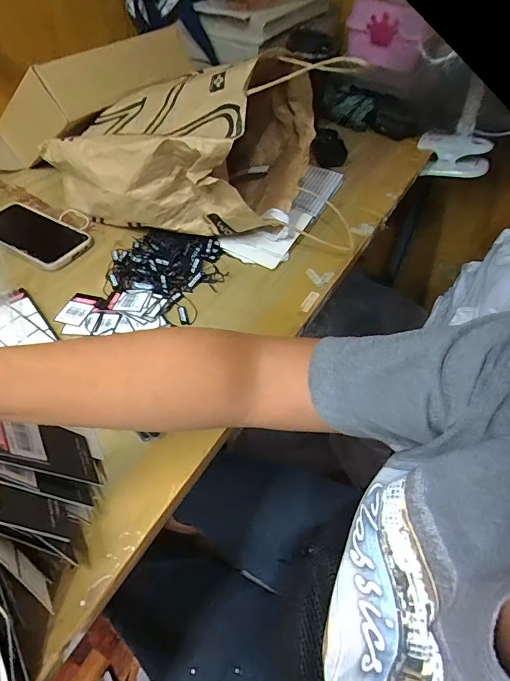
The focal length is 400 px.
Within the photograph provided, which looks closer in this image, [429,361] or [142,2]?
[429,361]

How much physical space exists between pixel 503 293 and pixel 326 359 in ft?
2.004

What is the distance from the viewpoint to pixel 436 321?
2.862 feet

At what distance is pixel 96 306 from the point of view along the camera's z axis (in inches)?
18.75

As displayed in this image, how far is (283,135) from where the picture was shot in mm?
611

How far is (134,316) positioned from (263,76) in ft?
1.150

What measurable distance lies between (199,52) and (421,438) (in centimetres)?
81.5

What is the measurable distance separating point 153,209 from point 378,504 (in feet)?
1.341

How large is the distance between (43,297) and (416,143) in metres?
0.724

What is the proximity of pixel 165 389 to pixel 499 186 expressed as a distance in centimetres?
92.1

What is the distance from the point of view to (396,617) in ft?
0.793

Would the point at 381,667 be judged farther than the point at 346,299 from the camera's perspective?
No

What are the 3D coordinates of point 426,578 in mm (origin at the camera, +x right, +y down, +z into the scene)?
(101, 140, 234)

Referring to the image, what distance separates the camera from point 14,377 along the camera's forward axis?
0.681ft

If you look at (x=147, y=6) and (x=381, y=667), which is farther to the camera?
(x=147, y=6)

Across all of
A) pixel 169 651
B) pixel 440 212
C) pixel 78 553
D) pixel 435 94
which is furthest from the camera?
pixel 440 212

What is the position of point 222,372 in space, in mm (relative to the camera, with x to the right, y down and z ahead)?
(-22, 21, 265)

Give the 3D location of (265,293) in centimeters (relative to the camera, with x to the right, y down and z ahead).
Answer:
(1.3, -6.0, 50.7)

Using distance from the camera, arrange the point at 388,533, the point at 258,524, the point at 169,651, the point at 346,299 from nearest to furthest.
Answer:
the point at 388,533 < the point at 169,651 < the point at 258,524 < the point at 346,299

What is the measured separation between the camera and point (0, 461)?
0.247 m

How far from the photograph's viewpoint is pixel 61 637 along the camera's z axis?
0.275 m

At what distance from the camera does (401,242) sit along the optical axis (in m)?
1.073

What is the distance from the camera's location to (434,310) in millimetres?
931
